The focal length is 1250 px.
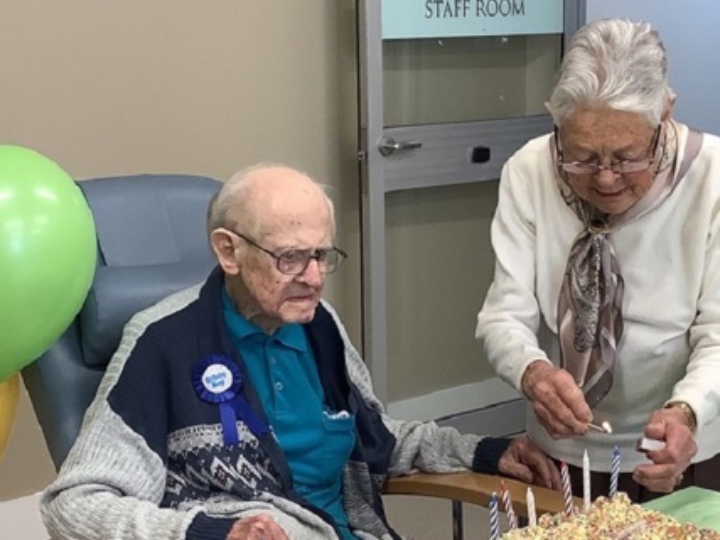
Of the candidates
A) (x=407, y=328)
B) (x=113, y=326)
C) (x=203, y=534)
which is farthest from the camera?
(x=407, y=328)

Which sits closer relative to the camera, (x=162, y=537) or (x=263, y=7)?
(x=162, y=537)

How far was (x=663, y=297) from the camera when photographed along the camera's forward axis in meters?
1.93

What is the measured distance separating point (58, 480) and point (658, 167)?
0.97m

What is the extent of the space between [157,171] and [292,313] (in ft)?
5.10

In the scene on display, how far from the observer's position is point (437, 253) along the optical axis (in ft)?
13.0

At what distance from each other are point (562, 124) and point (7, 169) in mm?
794

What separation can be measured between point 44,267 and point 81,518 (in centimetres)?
36

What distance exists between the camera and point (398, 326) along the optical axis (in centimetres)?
390

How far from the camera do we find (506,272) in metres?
1.97

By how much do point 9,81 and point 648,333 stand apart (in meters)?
1.73

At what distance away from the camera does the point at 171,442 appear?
1.81 m

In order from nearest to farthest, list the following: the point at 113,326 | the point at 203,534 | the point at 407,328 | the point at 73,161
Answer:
the point at 203,534 → the point at 113,326 → the point at 73,161 → the point at 407,328

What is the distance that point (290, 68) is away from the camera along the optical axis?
11.5 feet

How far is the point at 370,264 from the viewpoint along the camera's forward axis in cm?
355

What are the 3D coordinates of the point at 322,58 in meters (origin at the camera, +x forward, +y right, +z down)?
(3.57, -0.11, -0.60)

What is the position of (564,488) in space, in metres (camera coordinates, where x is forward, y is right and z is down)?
(1.82, 0.29, 0.31)

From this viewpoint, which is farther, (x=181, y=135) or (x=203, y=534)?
(x=181, y=135)

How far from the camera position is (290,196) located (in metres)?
1.81

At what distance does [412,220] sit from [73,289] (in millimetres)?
2126

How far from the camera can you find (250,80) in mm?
3419

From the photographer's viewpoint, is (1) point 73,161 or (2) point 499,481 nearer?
(2) point 499,481

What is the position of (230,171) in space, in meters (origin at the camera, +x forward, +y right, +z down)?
(3.41, -0.36, -0.27)
